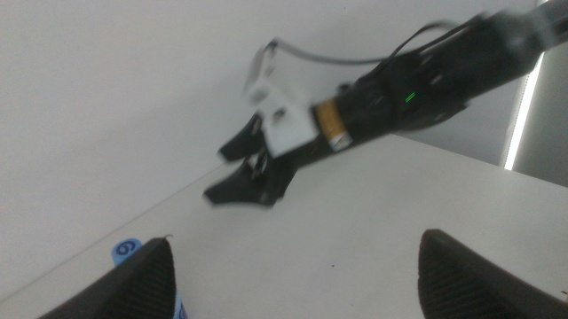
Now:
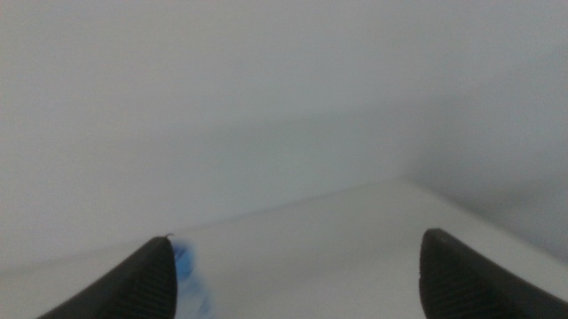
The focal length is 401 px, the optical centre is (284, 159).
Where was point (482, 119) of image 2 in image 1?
[366, 37]
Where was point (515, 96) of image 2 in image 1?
[385, 12]
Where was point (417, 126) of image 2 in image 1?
[314, 59]
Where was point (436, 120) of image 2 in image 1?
[329, 49]
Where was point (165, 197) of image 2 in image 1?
[112, 193]
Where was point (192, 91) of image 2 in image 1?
[101, 99]
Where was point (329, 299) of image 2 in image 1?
[272, 230]
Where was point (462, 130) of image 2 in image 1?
[354, 51]
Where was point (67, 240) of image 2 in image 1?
[42, 255]
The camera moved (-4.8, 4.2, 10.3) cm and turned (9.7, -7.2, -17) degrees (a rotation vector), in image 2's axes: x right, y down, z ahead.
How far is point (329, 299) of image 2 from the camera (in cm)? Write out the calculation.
Match in image 1: (272, 230)
Lens distortion: small
With the camera's turn undone = (272, 230) rotated by (-9.7, 7.2, 17) degrees = (291, 303)
Parallax in x = 291 − 329 = -38 px
Pixels from centre = 291 − 284 = 7 px
Depth = (focal length × move right − pixels from centre × move ahead) / parallax = (401 × (-4.8) − 7 × 10.3) / (-38) = (-1924.8 − 72.1) / (-38) = -1996.9 / (-38) = 52.6 cm
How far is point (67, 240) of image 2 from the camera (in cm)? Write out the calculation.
Match in image 1: (42, 255)
Lens distortion: small
With the camera's turn undone = (42, 255) rotated by (-9.7, 7.2, 17) degrees = (72, 253)
Parallax in y = 253 − 240 = 13 px
Pixels from centre = 253 − 159 = 94 px
Depth = (focal length × move down − pixels from centre × move ahead) / parallax = (401 × 4.2 − 94 × 10.3) / 13 = (1684.2 − 968.2) / 13 = 716 / 13 = 55.1 cm
